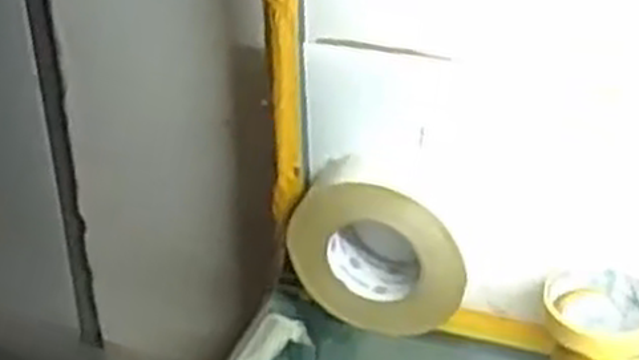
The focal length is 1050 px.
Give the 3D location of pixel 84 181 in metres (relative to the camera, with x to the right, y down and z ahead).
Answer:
(-0.238, 0.001, 1.063)

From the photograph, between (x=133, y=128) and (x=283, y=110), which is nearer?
(x=283, y=110)

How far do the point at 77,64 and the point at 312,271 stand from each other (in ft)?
1.049

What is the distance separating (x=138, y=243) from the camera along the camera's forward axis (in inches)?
42.00

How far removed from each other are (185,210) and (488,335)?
0.324 meters

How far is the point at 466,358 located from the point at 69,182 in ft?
1.467

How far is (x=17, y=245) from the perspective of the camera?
128.6cm

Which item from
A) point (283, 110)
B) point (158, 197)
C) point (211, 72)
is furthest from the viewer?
point (158, 197)

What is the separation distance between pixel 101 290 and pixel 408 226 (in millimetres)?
439

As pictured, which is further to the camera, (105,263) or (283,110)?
(105,263)

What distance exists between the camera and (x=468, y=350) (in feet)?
3.021

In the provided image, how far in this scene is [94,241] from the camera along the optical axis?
1.103 m

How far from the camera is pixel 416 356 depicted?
1001 mm

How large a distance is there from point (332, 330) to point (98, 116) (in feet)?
0.979

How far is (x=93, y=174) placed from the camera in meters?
1.050

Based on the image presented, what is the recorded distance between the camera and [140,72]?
3.106 feet

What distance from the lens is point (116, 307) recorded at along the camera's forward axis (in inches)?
44.25

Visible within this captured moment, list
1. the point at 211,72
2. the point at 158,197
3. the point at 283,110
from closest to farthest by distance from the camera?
the point at 283,110
the point at 211,72
the point at 158,197

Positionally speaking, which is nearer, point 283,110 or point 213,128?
point 283,110

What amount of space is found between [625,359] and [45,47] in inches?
23.68

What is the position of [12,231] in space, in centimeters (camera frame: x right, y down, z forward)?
(-37.3, 6.3, 127.8)

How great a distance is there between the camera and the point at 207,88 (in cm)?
93.0

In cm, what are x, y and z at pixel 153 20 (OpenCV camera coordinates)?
(-14.5, -13.9, 90.6)
